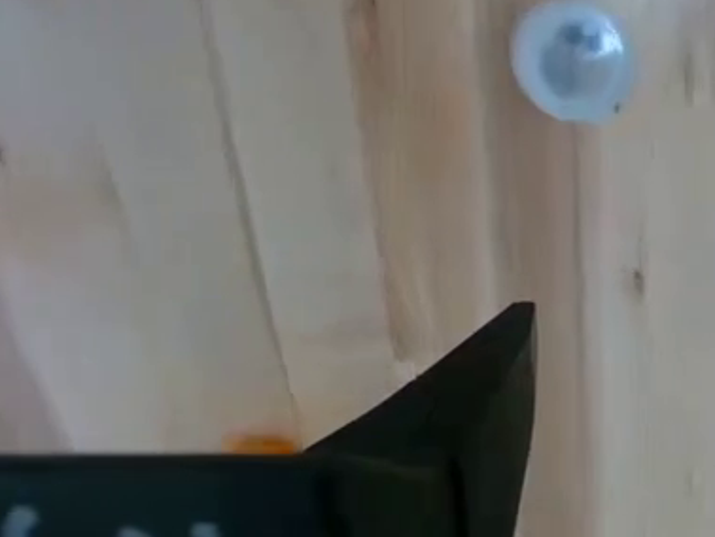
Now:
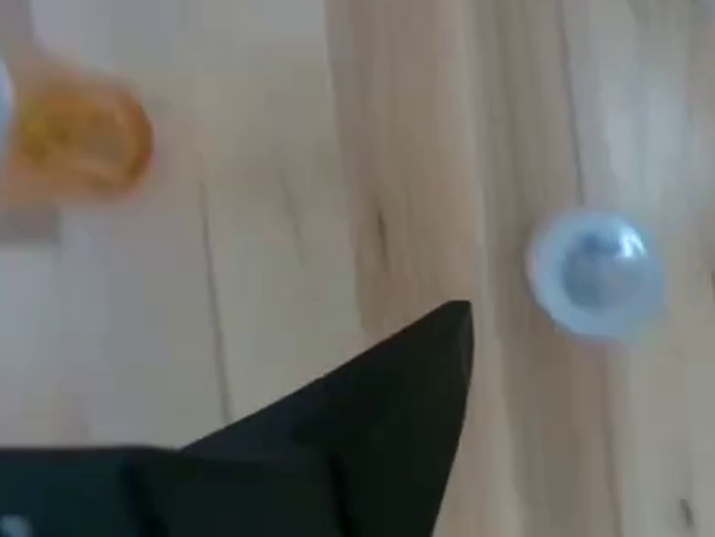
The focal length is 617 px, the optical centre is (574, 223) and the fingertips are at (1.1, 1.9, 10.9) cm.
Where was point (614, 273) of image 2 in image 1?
[592, 64]
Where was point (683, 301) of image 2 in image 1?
[657, 98]
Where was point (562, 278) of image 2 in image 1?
[543, 66]
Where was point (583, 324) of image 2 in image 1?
[560, 109]
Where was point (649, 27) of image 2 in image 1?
out of view
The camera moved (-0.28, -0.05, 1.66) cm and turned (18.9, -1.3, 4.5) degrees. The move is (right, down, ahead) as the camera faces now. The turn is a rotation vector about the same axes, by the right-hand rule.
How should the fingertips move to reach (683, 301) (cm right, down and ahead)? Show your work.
Match in image 1: (657, 98)
Lens distortion: small
Corrected for the turn = (657, 98) rotated by (-18.9, 1.3, -4.5) degrees = (668, 297)
Shift in x = 668 − 683 = -15 px
Pixels from centre = 668 − 574 = 94 px
Depth = (focal length × move right − pixels from centre × move ahead) ÷ shift = (617 × (-0.28) − 94 × 1.66) ÷ (-15) = (-172.76 − 156.04) ÷ (-15) = -328.8 ÷ (-15) = 21.9 cm
Right of the camera = (x − centre x) × depth ÷ focal length = (683 − 574) × 21.9 ÷ 617 = 3.9 cm
Down from the camera = (y − centre y) × depth ÷ focal length = (301 − 223) × 21.9 ÷ 617 = 2.8 cm
From the fingertips = (right, down, depth) − fingertips = (3.9, 2.8, 21.9) − (1.1, 1.9, 10.9) = (2.8, 0.9, 11.0) cm
Would the fingertips close on that exact spot? no
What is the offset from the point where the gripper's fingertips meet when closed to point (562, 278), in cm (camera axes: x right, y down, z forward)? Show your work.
Match in image 1: (543, 66)
Lens distortion: small
Corrected for the turn = (543, 66) rotated by (-18.9, 1.3, -4.5) degrees = (554, 275)
Shift in x = 554 − 562 = -8 px, too small to triangulate
Depth ≈ 14.8 cm
Right of the camera = (x − centre x) × depth ÷ focal length = (562 − 574) × 14.8 ÷ 617 = -0.3 cm
Down from the camera = (y − centre y) × depth ÷ focal length = (278 − 223) × 14.8 ÷ 617 = 1.3 cm
From the fingertips = (right, down, depth) − fingertips = (-0.3, 1.3, 14.8) − (1.1, 1.9, 10.9) = (-1.4, -0.6, 3.9) cm
Would the fingertips close on that exact spot? no
